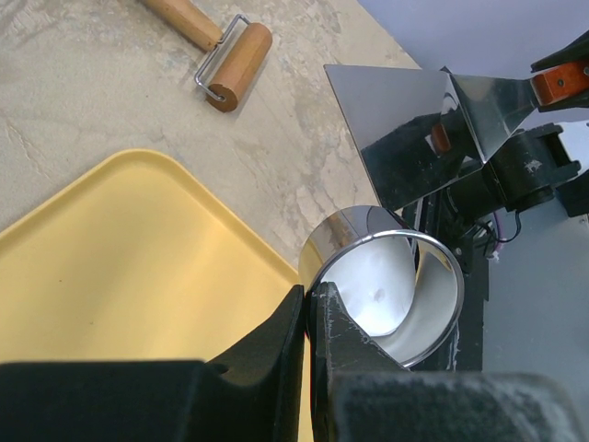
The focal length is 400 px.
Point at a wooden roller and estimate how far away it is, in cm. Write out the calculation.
Position in the image: (236, 71)
Edge pixels: (224, 58), (254, 74)
Span in pixels = √((254 − 224)² + (74 − 58)²) = 34 px
Physical span ≈ 2.9 cm
Depth = focal length × physical span / span in pixels = 400 × 2.9 / 34 = 34.1 cm
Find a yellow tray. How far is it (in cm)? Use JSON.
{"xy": [131, 273], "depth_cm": 25.3}
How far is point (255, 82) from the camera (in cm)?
39.3
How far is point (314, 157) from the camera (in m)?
0.408
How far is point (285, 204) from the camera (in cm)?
36.0
